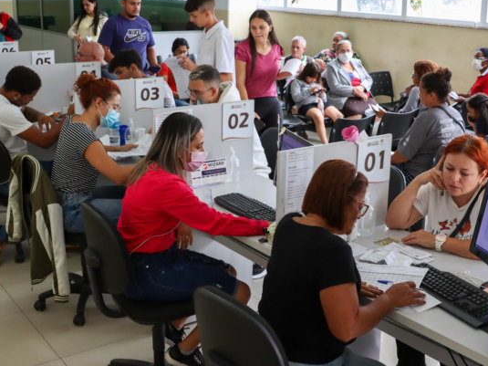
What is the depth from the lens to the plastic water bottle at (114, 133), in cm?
387.9
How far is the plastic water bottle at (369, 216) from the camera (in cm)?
245.5
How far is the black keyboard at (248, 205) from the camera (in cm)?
269.3
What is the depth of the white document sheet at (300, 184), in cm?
231.4
